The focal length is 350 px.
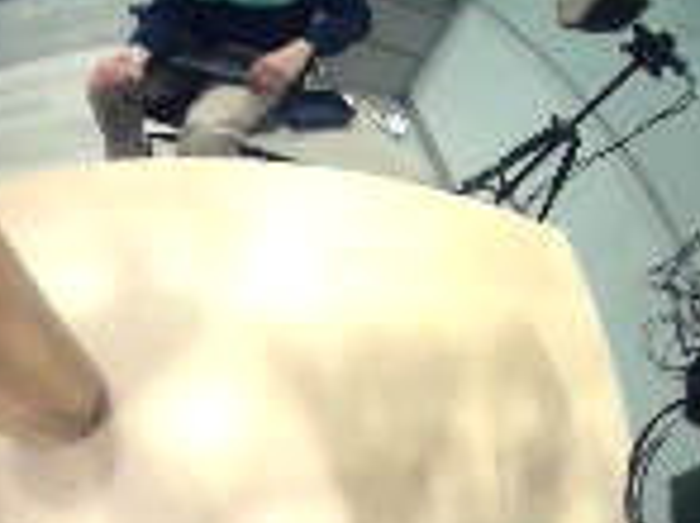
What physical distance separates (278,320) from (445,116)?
199.0 cm

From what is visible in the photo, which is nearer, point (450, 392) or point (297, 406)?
point (297, 406)

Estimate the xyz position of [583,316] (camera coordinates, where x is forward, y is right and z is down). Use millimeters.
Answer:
(683, 474, 70)

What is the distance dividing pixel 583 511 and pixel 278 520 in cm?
49.7

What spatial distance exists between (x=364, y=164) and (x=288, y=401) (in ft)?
5.494

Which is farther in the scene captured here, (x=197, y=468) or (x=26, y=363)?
(x=197, y=468)

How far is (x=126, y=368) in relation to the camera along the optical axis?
29.6 cm

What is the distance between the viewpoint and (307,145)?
1.816 m

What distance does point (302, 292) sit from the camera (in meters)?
0.425

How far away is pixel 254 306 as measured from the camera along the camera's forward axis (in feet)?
1.282

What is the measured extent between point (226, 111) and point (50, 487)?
2.684 feet

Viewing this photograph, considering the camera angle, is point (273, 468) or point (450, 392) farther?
point (450, 392)

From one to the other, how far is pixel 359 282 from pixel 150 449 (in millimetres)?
315

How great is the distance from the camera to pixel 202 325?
354 millimetres

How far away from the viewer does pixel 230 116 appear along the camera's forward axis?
2.708 feet

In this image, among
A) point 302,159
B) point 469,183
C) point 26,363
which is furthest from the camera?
point 302,159

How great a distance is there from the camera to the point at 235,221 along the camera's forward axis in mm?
453

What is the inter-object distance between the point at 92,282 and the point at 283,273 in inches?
8.53

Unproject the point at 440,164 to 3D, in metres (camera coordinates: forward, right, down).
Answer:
(2.071, 0.489, -0.551)

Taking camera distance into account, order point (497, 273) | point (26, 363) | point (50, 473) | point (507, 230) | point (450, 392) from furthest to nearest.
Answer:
1. point (507, 230)
2. point (497, 273)
3. point (450, 392)
4. point (50, 473)
5. point (26, 363)

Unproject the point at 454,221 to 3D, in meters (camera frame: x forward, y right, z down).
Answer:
(0.634, 0.174, -0.074)

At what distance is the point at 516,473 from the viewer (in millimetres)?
404

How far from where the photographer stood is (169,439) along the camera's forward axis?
0.271m
